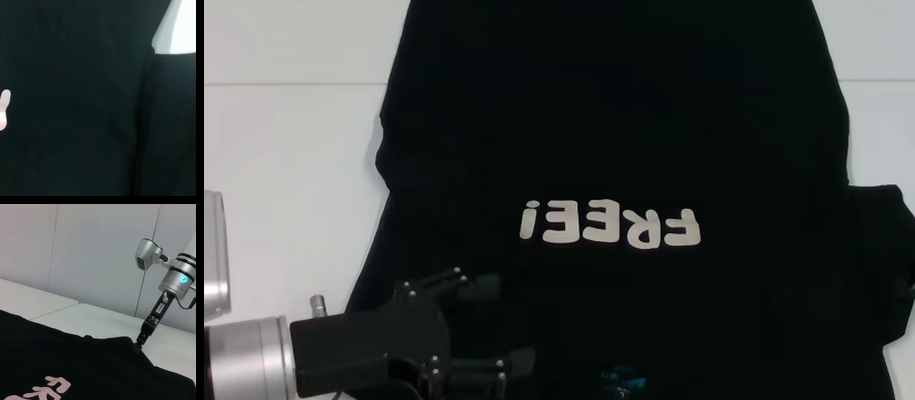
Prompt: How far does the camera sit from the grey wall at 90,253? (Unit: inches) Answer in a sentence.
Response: I'd say 34.3 inches.

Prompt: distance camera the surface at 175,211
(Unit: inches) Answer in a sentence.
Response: The camera is 30.1 inches from the surface at 175,211.

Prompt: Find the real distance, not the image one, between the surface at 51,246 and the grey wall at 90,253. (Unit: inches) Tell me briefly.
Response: Roughly 6.1 inches.

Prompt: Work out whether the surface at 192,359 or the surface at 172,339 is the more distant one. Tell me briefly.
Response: The surface at 172,339, by depth.

